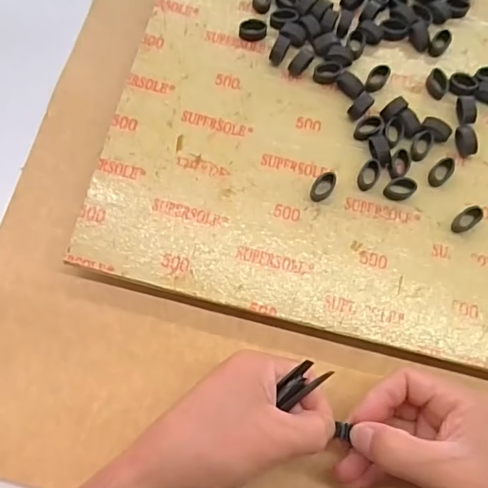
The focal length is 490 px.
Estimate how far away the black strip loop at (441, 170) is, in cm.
35.2
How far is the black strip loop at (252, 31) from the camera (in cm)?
38.2
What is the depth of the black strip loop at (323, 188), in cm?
34.6
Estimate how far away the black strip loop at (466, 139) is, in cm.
35.6
